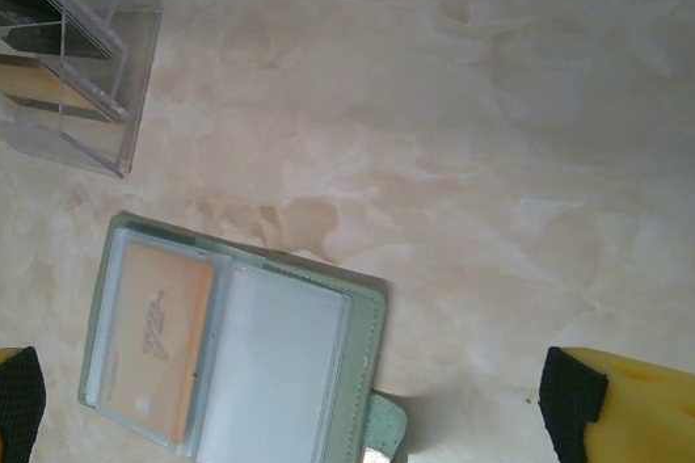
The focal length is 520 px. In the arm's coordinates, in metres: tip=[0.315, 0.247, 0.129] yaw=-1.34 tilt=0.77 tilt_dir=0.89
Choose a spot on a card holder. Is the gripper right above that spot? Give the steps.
Card holder: pixel (264, 350)
Going straight down, the gripper lands at: (450, 306)
Error right in the picture ≈ -0.079 m
Error up in the picture ≈ -0.022 m
Picture right, in the arm's axes = (cos(yaw), sin(yaw)) = (cos(-1.34), sin(-1.34)) = (0.229, -0.973)
Picture up, in the arm's axes = (-sin(yaw), cos(yaw)) = (0.973, 0.229)
Move = error right * picture right + error up * picture up = -0.079 * (0.229, -0.973) + (-0.022) * (0.973, 0.229) = (-0.039, 0.072) m
Target = tip + move = (0.315, 0.247) + (-0.039, 0.072) = (0.276, 0.319) m
Distance to move = sqrt((-0.039)^2 + 0.072^2) = 0.082 m
Lined up (within 0.02 m)? 0.082 >= 0.02, so no
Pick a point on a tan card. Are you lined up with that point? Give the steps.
Tan card: pixel (159, 337)
Going straight down, the gripper lands at: (450, 306)
Error right in the picture ≈ -0.137 m
Error up in the picture ≈ -0.021 m
Picture right, in the arm's axes = (cos(yaw), sin(yaw)) = (cos(-1.34), sin(-1.34)) = (0.229, -0.973)
Picture up, in the arm's axes = (-sin(yaw), cos(yaw)) = (0.973, 0.229)
Move = error right * picture right + error up * picture up = -0.137 * (0.229, -0.973) + (-0.021) * (0.973, 0.229) = (-0.052, 0.128) m
Target = tip + move = (0.315, 0.247) + (-0.052, 0.128) = (0.263, 0.375) m
Distance to move = sqrt((-0.052)^2 + 0.128^2) = 0.138 m
Lined up (within 0.02 m)? 0.138 >= 0.02, so no
